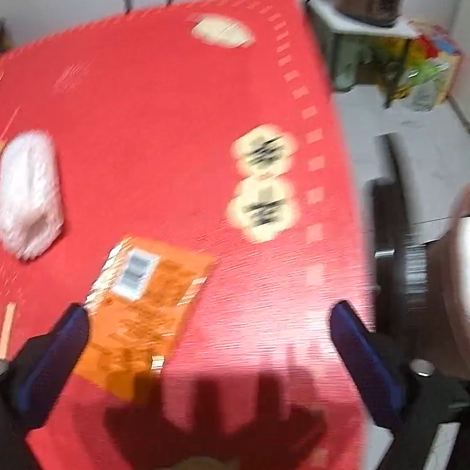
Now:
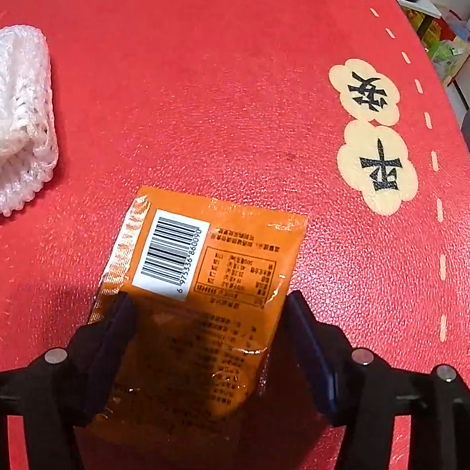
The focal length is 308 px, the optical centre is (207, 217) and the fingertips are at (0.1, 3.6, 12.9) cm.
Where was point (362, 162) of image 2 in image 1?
[250, 207]
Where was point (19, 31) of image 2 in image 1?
[33, 138]
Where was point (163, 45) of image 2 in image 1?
[130, 133]
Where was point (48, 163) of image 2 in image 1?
[57, 225]
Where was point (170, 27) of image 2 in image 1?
[135, 117]
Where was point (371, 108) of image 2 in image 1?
[267, 163]
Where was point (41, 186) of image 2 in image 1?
[54, 238]
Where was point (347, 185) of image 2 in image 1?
[234, 225]
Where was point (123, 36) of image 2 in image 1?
[103, 130]
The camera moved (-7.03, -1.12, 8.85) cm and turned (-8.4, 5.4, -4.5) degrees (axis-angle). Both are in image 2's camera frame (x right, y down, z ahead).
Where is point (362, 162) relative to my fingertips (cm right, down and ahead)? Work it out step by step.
In image 1: (250, 207)
Lens distortion: too large to triangulate
Depth by eye: about 14.8 cm
Right of the camera: about 8.3 cm
Down from the camera: about -3.0 cm
From the fingertips = (right, down, depth) - fingertips = (8.3, -3.0, 14.8) - (0.1, 3.6, 12.9) = (8.2, -6.6, 1.9) cm
Between the fingers? no
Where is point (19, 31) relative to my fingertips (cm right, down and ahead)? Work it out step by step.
In image 1: (33, 138)
Lens distortion: too large to triangulate
Depth by eye: about 13.8 cm
Right of the camera: about -11.6 cm
Down from the camera: about -11.5 cm
From the fingertips = (right, down, depth) - fingertips = (-11.6, -11.5, 13.8) - (0.1, 3.6, 12.9) = (-11.7, -15.1, 0.9) cm
Between the fingers? no
